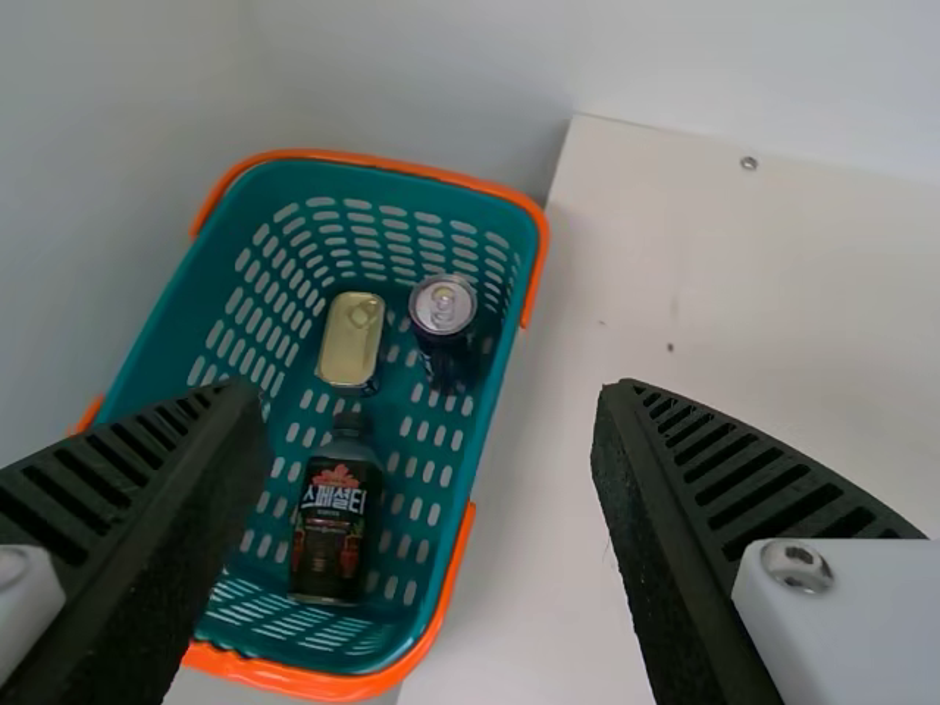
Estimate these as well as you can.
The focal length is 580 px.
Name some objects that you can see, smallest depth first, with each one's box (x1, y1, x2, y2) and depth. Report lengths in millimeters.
dark blue soda can: [408, 275, 477, 394], 464 mm
dark plastic bottle: [289, 413, 383, 605], 490 mm
teal plastic basket: [98, 153, 548, 699], 529 mm
gold rectangular tin can: [316, 292, 386, 395], 565 mm

